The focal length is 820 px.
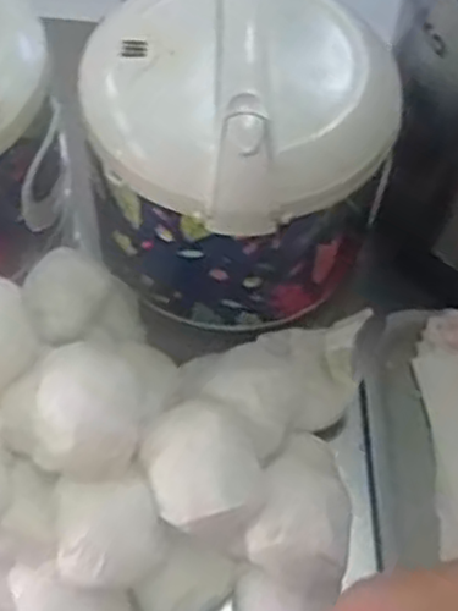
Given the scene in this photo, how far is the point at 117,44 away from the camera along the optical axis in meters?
0.615

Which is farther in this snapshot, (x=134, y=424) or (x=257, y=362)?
(x=257, y=362)

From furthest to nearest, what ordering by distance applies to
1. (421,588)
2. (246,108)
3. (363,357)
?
(363,357)
(246,108)
(421,588)

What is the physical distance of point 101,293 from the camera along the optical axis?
67.0 centimetres

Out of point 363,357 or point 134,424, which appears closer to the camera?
point 134,424

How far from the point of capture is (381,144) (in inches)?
22.58

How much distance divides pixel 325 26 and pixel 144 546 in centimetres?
40.6

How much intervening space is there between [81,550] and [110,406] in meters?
0.094

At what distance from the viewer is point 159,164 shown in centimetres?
58.6

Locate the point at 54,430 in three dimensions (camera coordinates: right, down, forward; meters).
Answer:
(-0.114, 0.078, 0.562)

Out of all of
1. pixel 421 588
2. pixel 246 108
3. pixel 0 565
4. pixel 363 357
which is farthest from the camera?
pixel 363 357

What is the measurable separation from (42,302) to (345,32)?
319mm

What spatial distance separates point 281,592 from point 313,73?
375mm

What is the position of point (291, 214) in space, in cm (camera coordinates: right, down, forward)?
(4.4, -6.5, 57.7)

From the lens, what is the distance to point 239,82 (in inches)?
25.14

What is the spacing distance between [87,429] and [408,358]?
306mm

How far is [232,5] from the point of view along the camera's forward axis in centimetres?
63.6

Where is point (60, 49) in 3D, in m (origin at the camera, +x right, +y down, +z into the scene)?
(-0.203, -0.306, 0.948)

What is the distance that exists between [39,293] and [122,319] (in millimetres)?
80

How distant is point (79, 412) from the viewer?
0.561 meters

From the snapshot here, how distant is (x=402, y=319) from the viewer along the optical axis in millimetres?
746

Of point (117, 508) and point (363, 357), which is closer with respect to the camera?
point (117, 508)

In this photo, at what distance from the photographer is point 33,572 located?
0.600 metres
